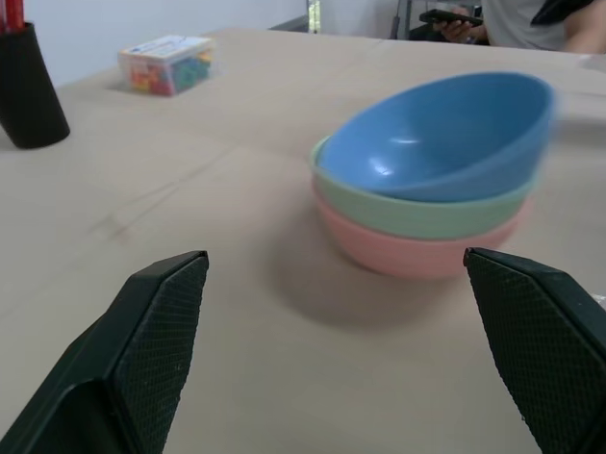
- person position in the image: 494,16
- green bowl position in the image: 417,214
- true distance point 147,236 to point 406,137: 21.3 centimetres
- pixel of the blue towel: not in this picture
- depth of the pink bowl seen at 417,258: 21.3 centimetres
